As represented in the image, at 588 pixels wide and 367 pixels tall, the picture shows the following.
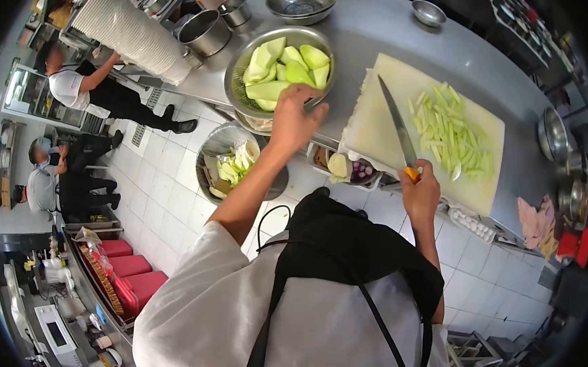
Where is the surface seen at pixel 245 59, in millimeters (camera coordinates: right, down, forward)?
(-139, -362, 521)

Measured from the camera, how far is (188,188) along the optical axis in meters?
1.612

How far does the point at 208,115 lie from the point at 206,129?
0.460ft

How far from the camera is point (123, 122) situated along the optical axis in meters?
1.939

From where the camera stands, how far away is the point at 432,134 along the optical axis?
1.405ft

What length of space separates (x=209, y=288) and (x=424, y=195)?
0.362m

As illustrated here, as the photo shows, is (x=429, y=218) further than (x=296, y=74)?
No

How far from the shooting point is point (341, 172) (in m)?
1.000

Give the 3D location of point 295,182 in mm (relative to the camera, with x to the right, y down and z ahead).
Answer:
(13, -6, 1413)

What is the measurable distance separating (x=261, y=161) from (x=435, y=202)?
0.333 meters

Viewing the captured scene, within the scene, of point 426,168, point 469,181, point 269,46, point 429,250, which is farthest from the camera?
point 269,46

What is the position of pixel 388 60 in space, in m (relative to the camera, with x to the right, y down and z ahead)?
(0.262, -0.339, 0.458)

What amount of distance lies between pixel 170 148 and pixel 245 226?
1715 mm

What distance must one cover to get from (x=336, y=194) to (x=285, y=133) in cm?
105.1

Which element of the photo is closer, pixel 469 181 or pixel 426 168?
pixel 426 168

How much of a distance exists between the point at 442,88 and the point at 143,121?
6.168 feet

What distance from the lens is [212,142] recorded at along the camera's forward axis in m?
0.975

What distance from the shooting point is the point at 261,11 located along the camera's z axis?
0.603 meters

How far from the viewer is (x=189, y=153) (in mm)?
1622

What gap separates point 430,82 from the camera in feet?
1.413

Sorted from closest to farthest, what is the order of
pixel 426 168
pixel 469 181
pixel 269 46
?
pixel 426 168 < pixel 469 181 < pixel 269 46

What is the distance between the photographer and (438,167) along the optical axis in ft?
1.382
